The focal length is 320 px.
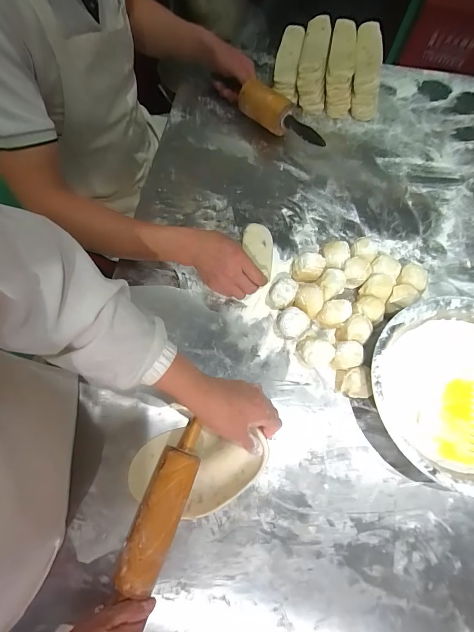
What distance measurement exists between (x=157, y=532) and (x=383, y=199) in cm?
71.8

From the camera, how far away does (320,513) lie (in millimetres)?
485

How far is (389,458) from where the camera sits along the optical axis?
1.670 feet

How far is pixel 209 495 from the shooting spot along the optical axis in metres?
0.47

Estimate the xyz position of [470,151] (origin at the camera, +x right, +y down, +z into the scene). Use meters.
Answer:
(0.531, -0.373, 0.730)

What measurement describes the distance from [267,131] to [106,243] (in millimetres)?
443

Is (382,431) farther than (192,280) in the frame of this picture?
No

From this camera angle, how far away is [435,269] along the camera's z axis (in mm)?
626

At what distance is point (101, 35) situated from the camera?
21.39 inches

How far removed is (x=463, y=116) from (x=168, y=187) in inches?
28.02

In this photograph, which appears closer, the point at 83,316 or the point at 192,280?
the point at 83,316

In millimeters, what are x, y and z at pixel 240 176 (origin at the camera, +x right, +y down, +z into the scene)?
(7, -305, 703)

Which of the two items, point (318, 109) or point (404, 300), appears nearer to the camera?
point (404, 300)

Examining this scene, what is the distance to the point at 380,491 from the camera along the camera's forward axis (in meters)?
0.50

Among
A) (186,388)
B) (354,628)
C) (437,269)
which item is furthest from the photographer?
(437,269)

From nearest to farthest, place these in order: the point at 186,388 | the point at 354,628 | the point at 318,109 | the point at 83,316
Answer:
the point at 83,316, the point at 186,388, the point at 354,628, the point at 318,109

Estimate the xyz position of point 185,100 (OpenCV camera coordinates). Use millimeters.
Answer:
(-129, -539, 803)

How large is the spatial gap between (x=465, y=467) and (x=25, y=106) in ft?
2.67

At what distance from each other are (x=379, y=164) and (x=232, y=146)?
13.06 inches

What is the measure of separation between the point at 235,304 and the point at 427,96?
719 millimetres

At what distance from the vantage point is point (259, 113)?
69.6cm

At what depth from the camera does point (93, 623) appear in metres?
0.36

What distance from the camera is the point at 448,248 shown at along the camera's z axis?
0.64 m
